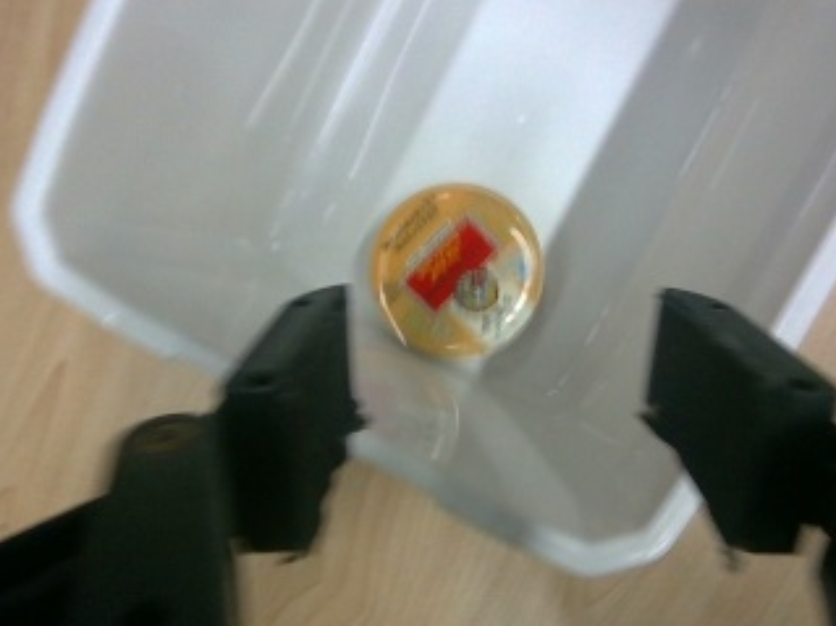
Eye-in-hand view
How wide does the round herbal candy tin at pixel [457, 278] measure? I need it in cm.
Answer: 6.7 cm.
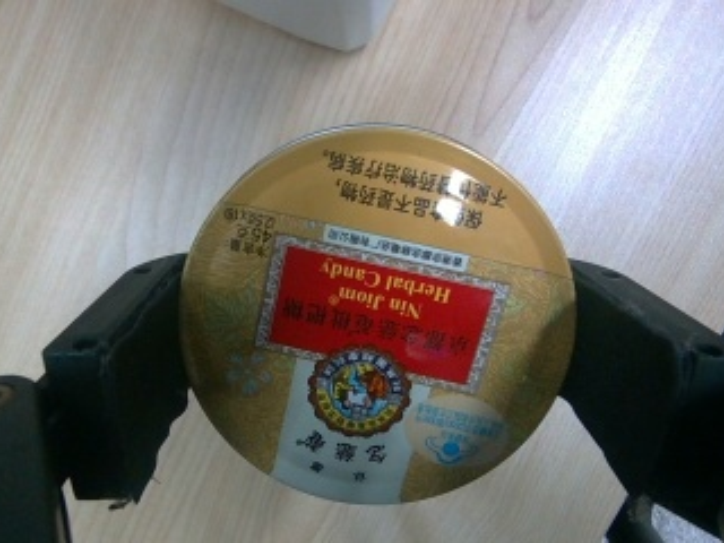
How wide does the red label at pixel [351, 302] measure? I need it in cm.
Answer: 1.4 cm.
